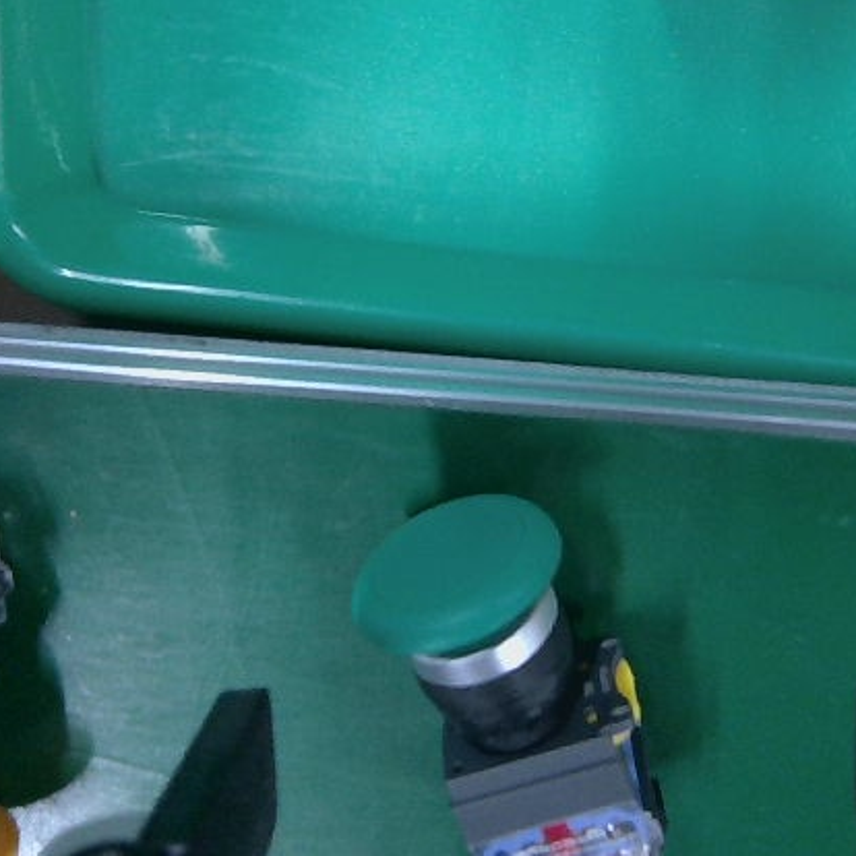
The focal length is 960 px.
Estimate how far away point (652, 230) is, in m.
0.235
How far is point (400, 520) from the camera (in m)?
0.188
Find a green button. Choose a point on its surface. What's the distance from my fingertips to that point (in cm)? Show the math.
Where the fingertips would meet: at (558, 706), depth: about 16.0 cm
Green button: at (464, 571), depth: about 17.6 cm
Forward = object depth - fingertip depth = 17.6 - 16.0 = 1.6 cm
Right of the fingertips: about -1.6 cm
Down from the fingertips: about -1.9 cm
Straight-line distance = sqrt(forward^2 + right^2 + down^2) = sqrt(1.6^2 + (-1.6)^2 + (-1.9)^2) = 3.0 cm
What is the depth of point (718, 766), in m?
0.199
